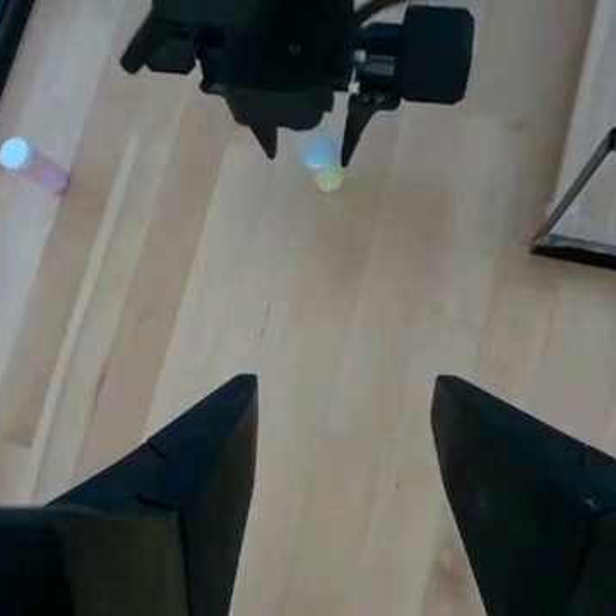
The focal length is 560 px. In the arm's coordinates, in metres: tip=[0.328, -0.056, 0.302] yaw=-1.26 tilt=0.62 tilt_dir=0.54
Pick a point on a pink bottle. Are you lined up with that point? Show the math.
Pink bottle: pixel (24, 161)
Spot straight below the gripper: (376, 444)
Offset right in the picture ≈ -0.270 m
Offset up in the picture ≈ 0.220 m
Picture right, in the arm's axes = (cos(yaw), sin(yaw)) = (cos(-1.26), sin(-1.26)) = (0.306, -0.952)
Picture up, in the arm's axes = (-sin(yaw), cos(yaw)) = (0.952, 0.306)
Move = offset right · picture right + offset up · picture up = -0.270 · (0.306, -0.952) + 0.220 · (0.952, 0.306) = (0.127, 0.324) m
Goal = tip + move = (0.328, -0.056) + (0.127, 0.324) = (0.455, 0.268) m
Distance to move = √(0.127² + 0.324²) = 0.348 m
Lined up (within 0.02 m)? 0.348 ≥ 0.02, so no
